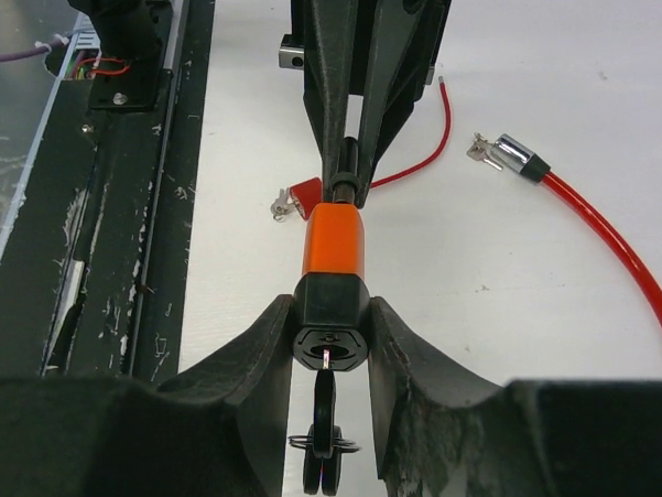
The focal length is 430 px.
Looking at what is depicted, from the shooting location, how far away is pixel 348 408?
1.087 ft

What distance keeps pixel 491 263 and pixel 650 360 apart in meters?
0.15

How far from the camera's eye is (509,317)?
1.226 ft

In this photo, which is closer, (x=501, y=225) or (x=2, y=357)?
(x=2, y=357)

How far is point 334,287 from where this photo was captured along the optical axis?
117 millimetres

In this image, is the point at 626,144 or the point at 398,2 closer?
the point at 398,2

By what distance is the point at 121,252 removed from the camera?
38.9 centimetres

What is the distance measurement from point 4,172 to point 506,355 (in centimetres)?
50.2

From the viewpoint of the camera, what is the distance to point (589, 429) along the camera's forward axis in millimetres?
32

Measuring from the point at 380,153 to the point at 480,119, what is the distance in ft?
1.13

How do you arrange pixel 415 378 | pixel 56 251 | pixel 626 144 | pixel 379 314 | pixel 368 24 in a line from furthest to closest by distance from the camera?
pixel 626 144 → pixel 56 251 → pixel 368 24 → pixel 379 314 → pixel 415 378

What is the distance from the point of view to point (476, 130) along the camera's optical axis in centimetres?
48.4

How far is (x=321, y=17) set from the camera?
0.16 metres

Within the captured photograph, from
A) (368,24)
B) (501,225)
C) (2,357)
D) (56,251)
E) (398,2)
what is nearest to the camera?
(398,2)

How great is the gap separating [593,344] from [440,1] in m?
0.32

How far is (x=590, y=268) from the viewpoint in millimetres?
401

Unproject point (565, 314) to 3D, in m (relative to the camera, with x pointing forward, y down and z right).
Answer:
(0.377, 0.059, 0.208)

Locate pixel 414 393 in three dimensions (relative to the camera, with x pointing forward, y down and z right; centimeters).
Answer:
(6.9, 2.3, 1.4)

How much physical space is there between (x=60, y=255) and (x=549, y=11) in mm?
682

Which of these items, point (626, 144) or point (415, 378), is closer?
point (415, 378)

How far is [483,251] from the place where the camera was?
405 millimetres

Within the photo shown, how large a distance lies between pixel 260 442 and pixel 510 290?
35.8 cm

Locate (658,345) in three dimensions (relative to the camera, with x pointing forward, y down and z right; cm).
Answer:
(36.6, 8.4, 28.3)
